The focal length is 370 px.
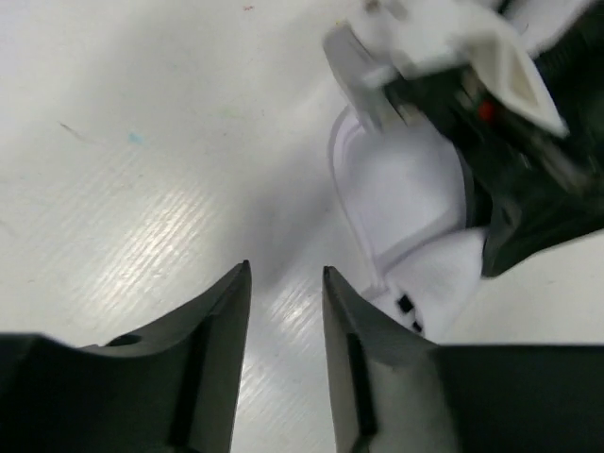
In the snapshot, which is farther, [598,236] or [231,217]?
[598,236]

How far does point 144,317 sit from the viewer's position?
21.9 centimetres

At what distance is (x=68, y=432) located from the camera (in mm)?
44

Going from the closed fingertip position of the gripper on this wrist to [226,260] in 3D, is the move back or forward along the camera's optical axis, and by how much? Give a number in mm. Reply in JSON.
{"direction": "forward", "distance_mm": 77}

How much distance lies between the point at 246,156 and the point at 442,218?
137 millimetres

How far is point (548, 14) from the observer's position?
25.7cm

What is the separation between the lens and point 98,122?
0.686 feet

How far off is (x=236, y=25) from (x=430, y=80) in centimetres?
15.1

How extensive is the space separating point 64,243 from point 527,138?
233 millimetres

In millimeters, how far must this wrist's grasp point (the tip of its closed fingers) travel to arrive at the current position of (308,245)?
87

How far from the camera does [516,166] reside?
13.2 cm

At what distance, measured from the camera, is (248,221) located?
0.746 feet

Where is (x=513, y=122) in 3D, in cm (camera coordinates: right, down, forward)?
(7.7, -3.8, 13.2)

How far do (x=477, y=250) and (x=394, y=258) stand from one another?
5.1cm

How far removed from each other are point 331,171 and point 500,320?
16.3 centimetres

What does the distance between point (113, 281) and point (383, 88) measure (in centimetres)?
18.4

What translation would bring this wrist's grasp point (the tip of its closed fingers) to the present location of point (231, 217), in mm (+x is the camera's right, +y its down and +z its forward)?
(-36, -25, 76)

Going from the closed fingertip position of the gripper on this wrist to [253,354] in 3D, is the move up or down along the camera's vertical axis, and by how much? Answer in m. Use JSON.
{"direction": "down", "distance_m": 0.061}

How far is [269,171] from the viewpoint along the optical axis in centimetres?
22.8

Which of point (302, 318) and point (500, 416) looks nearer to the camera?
point (500, 416)

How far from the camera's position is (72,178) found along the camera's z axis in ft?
0.683

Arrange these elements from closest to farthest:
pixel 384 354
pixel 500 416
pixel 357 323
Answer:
pixel 500 416 → pixel 384 354 → pixel 357 323

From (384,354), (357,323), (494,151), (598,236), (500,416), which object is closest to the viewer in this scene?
(500,416)

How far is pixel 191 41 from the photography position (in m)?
0.216

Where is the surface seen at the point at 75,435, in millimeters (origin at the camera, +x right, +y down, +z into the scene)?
(-28, 25, 45)

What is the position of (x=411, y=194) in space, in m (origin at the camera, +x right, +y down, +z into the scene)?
(0.074, -0.023, 0.246)

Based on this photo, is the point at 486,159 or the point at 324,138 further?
the point at 324,138
